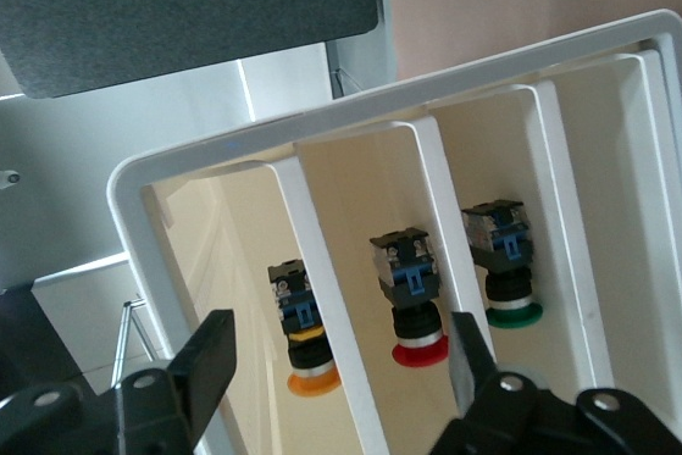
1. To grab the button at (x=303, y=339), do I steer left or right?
left
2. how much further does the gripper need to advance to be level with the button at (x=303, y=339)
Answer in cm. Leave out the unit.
10.9
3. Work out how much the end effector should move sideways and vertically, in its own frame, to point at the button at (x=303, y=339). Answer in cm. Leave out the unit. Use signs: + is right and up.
-2.9, -4.9
